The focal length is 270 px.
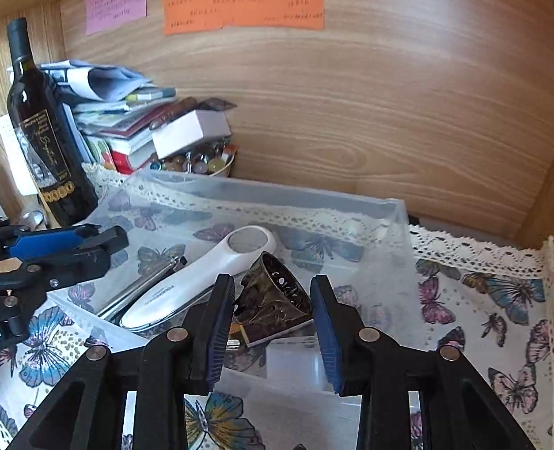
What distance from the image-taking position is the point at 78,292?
0.701 feet

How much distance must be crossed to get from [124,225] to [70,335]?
144 mm

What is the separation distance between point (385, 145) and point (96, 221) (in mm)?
356

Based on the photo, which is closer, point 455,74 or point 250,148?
point 455,74

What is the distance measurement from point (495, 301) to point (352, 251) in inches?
6.72

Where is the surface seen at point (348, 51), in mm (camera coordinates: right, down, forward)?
(76, -180, 236)

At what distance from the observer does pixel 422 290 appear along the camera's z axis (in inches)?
8.88

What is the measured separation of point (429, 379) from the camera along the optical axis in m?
0.06

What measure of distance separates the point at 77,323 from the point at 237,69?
1.067 ft

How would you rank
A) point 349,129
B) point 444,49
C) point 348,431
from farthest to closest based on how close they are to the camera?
point 349,129, point 444,49, point 348,431

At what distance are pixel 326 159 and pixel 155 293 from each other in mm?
245

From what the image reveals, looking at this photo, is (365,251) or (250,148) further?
(250,148)

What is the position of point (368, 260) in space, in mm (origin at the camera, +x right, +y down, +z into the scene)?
(90, 35, 257)

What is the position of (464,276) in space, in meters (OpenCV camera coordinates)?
(0.195, 0.055, 0.232)

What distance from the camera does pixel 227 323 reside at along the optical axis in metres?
0.10

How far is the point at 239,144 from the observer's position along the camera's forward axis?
13.83 inches

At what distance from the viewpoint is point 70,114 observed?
23.5 centimetres

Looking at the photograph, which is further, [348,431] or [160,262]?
[160,262]

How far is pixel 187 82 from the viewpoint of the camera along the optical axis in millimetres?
316

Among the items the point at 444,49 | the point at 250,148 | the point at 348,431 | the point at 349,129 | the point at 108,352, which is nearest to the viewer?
the point at 108,352

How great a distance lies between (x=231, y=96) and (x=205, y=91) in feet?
0.13

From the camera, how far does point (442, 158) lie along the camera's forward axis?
0.890 ft

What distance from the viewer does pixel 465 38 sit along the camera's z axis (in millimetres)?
175
